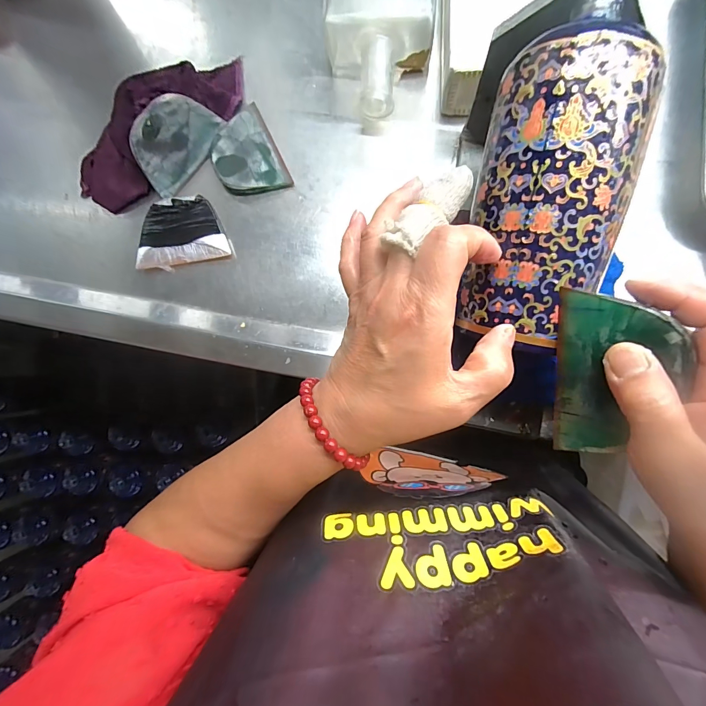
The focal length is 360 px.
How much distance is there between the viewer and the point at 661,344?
0.556ft

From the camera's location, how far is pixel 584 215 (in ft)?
0.600

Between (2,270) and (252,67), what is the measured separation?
350mm

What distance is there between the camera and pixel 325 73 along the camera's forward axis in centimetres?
34.4

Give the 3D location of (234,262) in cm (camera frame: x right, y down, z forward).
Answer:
(-10.6, -8.2, 33.5)

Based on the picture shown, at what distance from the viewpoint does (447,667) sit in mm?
144

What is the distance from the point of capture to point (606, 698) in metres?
0.101

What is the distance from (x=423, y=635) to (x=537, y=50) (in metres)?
0.286

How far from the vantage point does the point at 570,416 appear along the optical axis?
0.209 meters

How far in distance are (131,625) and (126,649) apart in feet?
0.035

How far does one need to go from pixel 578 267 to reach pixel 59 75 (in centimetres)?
51.4

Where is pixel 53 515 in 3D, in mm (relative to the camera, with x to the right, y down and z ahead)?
(-669, 366, 825)

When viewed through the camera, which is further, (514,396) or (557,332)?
(514,396)

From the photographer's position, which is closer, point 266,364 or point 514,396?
point 514,396

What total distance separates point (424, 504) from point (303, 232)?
246 millimetres

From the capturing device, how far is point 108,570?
0.232m

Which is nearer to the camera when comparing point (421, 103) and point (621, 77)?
point (621, 77)

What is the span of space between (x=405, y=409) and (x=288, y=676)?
12.3cm

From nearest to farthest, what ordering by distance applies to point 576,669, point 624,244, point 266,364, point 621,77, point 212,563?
1. point 576,669
2. point 621,77
3. point 212,563
4. point 266,364
5. point 624,244

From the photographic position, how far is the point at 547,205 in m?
0.185

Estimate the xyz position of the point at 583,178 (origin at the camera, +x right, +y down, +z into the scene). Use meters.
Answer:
(0.114, -0.086, 0.179)

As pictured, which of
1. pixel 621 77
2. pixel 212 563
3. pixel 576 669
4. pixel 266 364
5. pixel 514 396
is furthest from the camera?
pixel 266 364

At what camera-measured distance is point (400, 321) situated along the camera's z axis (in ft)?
0.579
